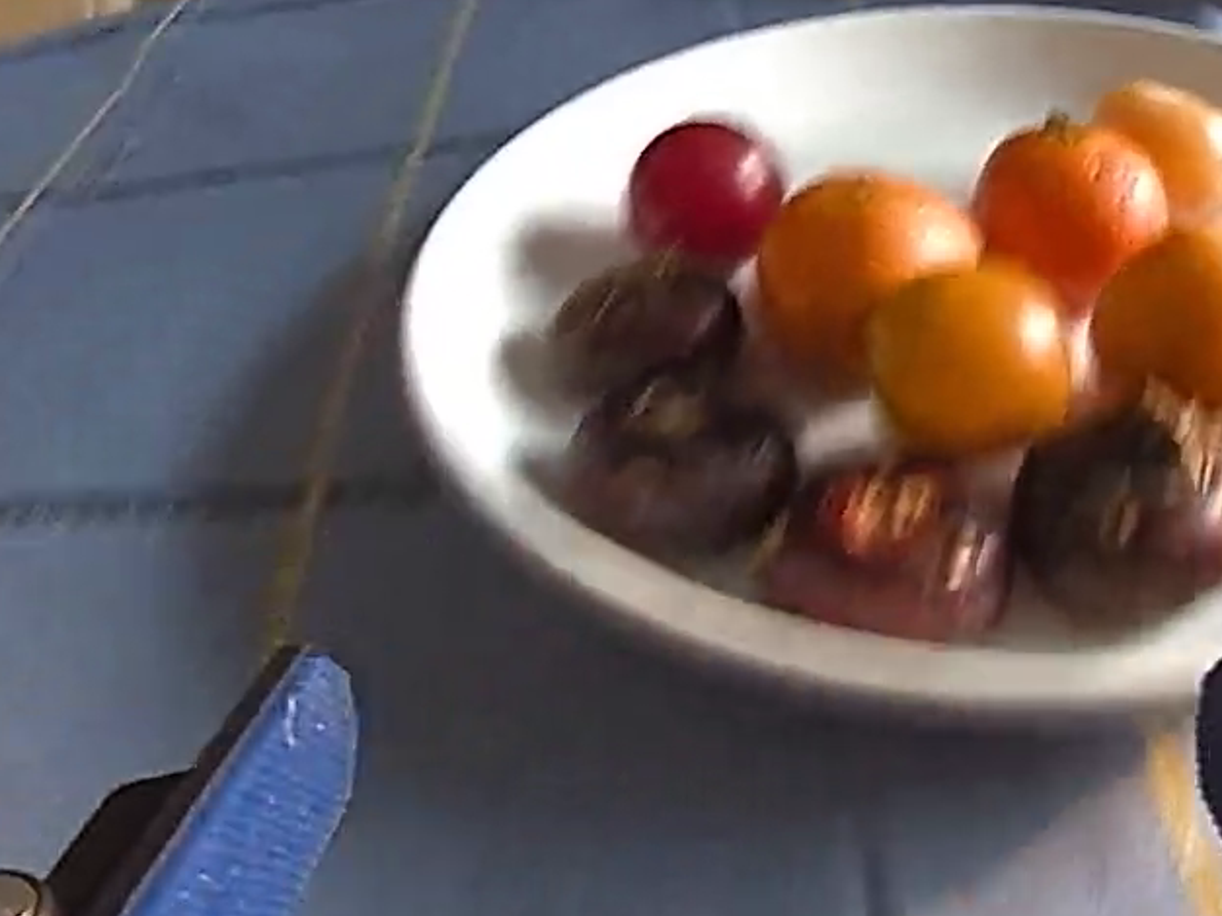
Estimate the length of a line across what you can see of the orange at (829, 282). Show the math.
Real size ≈ 4.3 cm
Edges: (774, 340), (923, 186)
Apparent size = √((923 - 774)² + (340 - 186)²) = 214 px
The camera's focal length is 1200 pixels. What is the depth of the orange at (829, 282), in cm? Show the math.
Distance = focal length × real size / apparent size = 1200 × 4.3 / 214 = 24.1 cm
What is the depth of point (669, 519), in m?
0.198
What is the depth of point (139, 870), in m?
0.073
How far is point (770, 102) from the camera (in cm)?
33.7
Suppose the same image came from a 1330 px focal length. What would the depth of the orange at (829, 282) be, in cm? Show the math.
Distance = focal length × real size / apparent size = 1330 × 4.3 / 214 = 26.7 cm
